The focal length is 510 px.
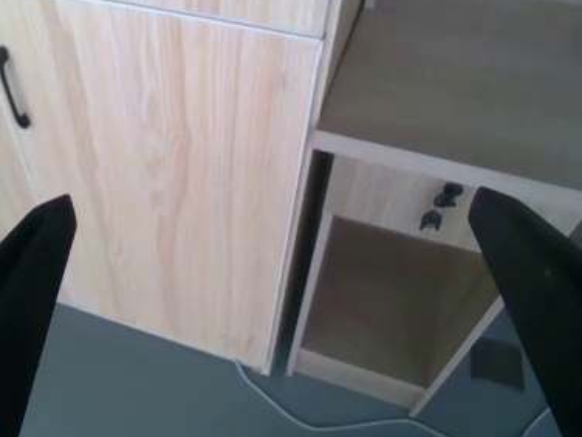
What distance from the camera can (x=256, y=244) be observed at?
73.9 cm

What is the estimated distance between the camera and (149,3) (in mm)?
513

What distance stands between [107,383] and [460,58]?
86.1 centimetres

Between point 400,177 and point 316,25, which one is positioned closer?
point 316,25

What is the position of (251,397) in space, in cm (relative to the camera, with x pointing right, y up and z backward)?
(-8.2, -36.9, -102.8)

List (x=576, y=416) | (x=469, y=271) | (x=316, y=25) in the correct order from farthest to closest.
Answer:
(x=469, y=271) > (x=316, y=25) > (x=576, y=416)

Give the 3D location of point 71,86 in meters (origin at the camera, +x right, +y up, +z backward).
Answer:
(-0.273, 0.165, -0.608)

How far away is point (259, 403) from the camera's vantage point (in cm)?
102.2

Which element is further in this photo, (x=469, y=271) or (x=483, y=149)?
(x=469, y=271)

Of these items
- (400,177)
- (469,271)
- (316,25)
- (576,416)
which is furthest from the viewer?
(469,271)

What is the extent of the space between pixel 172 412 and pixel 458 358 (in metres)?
0.544

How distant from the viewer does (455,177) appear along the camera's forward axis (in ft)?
1.910

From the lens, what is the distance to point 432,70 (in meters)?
0.686

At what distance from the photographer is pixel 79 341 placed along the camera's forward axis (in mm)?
1041

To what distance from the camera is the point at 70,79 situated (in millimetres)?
601

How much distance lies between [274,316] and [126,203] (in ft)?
1.036

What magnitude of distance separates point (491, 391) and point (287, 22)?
2.999ft

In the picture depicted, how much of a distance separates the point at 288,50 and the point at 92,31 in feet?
0.734

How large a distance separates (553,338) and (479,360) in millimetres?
1120

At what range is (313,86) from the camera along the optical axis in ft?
1.789

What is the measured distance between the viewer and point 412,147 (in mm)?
582

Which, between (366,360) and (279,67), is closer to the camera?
(279,67)

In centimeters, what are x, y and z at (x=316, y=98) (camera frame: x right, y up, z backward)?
(2.6, 12.9, -56.5)
